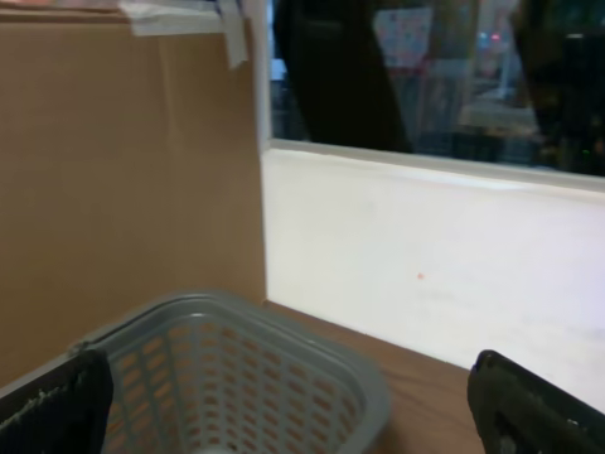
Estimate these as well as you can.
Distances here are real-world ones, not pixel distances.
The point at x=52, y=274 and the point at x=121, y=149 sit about 18.6 cm from each other.
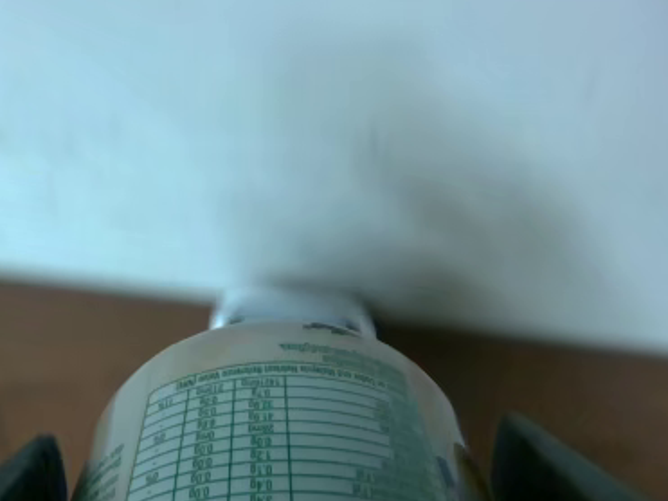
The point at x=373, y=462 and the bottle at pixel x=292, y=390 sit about 1.4 cm from each other.
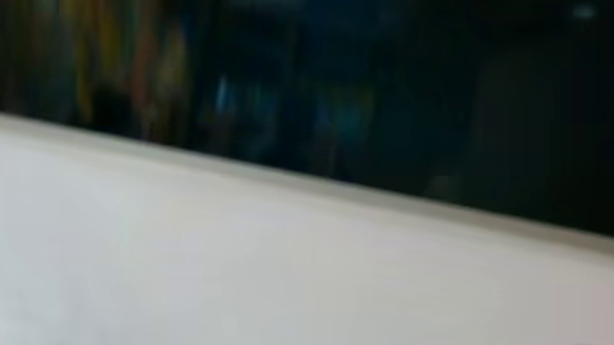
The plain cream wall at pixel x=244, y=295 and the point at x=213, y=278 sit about 4.3 cm from each other.
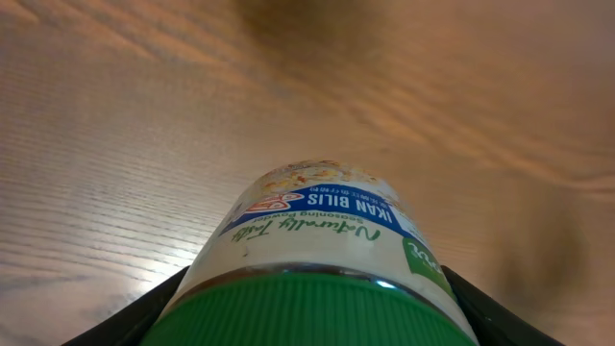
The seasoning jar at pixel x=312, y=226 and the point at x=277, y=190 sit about 2.1 cm from each other.
